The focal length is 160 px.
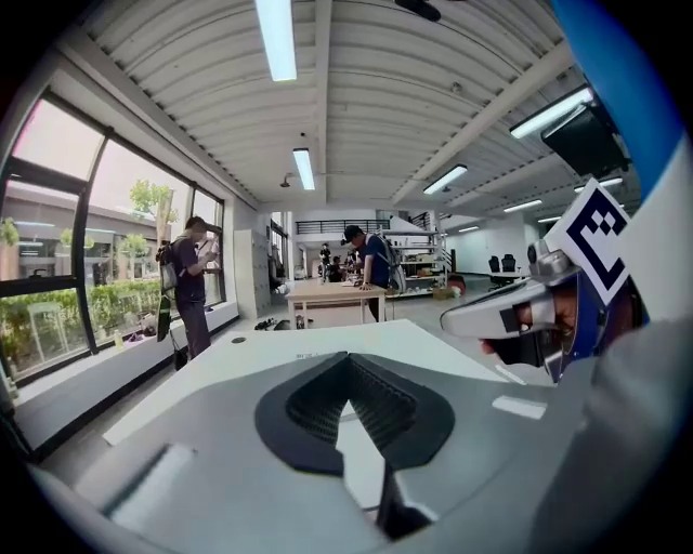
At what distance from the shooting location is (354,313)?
3590 mm

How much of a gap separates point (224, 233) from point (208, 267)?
31.93 inches

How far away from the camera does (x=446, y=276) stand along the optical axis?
4.102 m

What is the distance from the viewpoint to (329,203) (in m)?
4.293

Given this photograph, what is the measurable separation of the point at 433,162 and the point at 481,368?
3222 mm

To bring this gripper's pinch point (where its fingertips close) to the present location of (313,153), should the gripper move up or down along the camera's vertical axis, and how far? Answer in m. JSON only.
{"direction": "up", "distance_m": 1.989}

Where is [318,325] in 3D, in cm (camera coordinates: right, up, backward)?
(-45.9, -97.0, -288.5)

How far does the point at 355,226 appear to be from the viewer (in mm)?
1888

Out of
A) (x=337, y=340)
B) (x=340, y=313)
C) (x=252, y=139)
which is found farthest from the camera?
(x=340, y=313)

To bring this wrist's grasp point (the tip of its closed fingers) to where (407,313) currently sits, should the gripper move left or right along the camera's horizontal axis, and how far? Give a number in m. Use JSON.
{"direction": "right", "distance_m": 1.294}

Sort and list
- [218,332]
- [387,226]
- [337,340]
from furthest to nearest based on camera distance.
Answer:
[387,226] > [218,332] > [337,340]

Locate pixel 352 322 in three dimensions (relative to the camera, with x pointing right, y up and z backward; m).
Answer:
(0.160, -0.949, -2.963)

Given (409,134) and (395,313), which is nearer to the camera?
(409,134)

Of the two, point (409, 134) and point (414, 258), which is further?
point (414, 258)

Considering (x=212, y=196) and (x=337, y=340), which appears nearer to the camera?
(x=337, y=340)

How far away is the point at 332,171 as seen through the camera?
9.432 ft

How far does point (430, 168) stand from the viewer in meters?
2.469

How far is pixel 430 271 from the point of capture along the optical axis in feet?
13.549

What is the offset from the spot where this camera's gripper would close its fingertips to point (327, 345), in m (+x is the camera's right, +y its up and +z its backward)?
(-0.062, -0.190, -0.401)

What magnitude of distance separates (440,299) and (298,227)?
476.8 centimetres

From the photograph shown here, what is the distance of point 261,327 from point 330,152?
3125 mm

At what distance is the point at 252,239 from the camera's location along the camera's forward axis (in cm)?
305.4

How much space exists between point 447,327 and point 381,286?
73.64 inches

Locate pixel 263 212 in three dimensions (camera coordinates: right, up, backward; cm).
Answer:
(-224.0, 167.8, -413.4)

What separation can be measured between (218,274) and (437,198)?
5.865 meters

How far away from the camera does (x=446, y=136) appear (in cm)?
172.2

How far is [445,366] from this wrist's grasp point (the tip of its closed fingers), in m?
0.391
